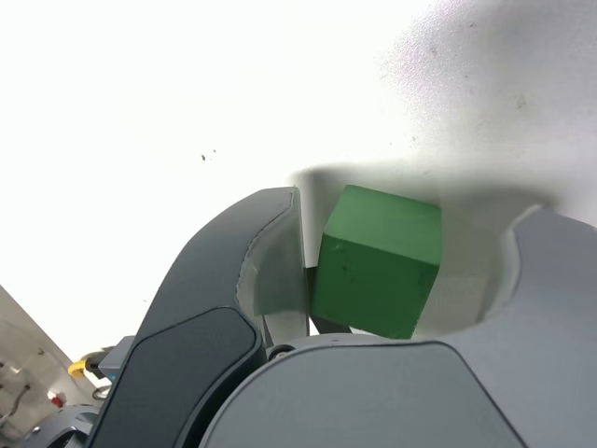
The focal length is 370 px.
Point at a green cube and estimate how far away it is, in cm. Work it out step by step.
Position in the image: (377, 259)
Opposite edges: (320, 249), (436, 277)
Span in the image = √((436 - 320)² + (277 - 249)²) = 119 px
Physical span ≈ 3.9 cm
Depth = focal length × physical span / span in the image = 370 × 3.9 / 119 = 12.1 cm
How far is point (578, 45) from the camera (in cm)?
10.6
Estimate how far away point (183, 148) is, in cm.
17.4
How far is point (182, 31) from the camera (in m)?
0.144
